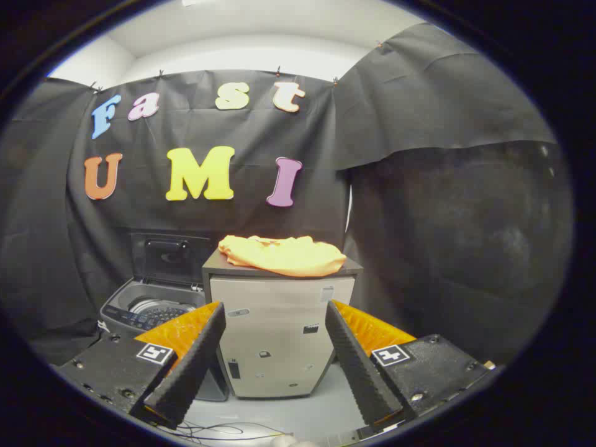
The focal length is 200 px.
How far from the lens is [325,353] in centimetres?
49.9

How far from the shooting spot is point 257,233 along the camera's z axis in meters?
1.026

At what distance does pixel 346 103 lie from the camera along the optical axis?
86.3 cm

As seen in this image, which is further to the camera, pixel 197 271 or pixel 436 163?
pixel 197 271

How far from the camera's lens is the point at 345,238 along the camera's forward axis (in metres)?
1.074

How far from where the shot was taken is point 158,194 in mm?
841

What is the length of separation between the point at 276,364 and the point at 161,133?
1.311 m

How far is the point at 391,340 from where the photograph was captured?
84mm

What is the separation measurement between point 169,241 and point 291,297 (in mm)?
515

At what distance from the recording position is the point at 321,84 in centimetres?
97.4

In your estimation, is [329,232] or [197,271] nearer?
[197,271]

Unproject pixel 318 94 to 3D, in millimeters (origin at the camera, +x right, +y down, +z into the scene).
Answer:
(151, -911, 980)

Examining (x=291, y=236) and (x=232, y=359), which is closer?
(x=232, y=359)

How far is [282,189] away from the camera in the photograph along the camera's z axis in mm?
1018

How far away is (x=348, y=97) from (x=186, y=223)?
114.4 centimetres

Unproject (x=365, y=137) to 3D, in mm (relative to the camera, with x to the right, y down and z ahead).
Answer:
(308, -433, 772)

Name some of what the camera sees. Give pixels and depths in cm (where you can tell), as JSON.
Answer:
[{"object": "pale floor", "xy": [275, 416]}, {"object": "small grey top-loading washing machine", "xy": [151, 310], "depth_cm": 53.5}, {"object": "pale cabinet", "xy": [278, 335], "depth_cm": 45.5}, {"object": "orange garment", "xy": [282, 254], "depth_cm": 49.2}]

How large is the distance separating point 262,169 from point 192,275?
66.7 cm
